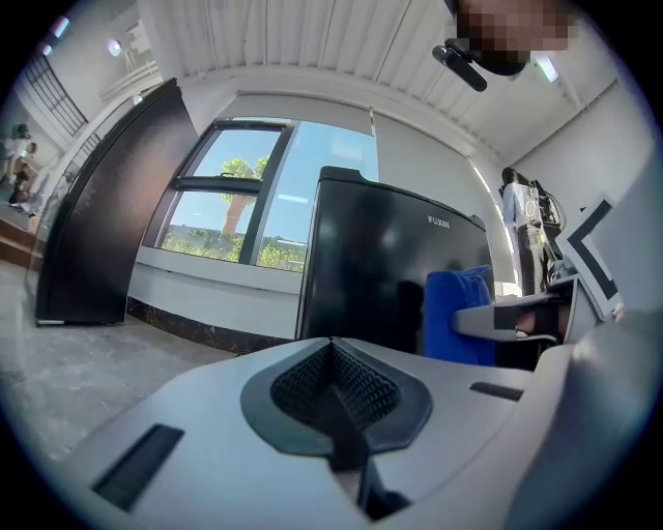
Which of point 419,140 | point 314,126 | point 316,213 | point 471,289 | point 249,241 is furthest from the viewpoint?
point 419,140

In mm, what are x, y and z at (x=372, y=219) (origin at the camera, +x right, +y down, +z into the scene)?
(60, -60, 211)

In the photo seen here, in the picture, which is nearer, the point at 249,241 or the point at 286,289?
the point at 286,289

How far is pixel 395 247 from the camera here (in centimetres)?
20.7

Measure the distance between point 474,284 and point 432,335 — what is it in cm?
7.6

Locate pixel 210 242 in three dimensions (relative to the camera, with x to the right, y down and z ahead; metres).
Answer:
(-0.858, -0.142, 0.970)

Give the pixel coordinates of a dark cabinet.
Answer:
(103, 208)

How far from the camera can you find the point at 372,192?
0.222 m

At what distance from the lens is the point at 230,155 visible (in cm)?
113.1

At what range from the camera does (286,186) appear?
1.113m

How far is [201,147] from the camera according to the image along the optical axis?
1.058 meters

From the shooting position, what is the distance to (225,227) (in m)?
1.010

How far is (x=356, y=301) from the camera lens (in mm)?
184

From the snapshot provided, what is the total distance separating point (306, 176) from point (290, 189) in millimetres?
185

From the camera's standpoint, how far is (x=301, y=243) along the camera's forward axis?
3.395 ft

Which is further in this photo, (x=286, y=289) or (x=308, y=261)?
(x=286, y=289)

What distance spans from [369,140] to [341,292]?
5.997ft

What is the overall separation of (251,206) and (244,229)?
0.190 m

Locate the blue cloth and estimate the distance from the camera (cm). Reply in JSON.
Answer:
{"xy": [455, 305], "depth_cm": 13.6}
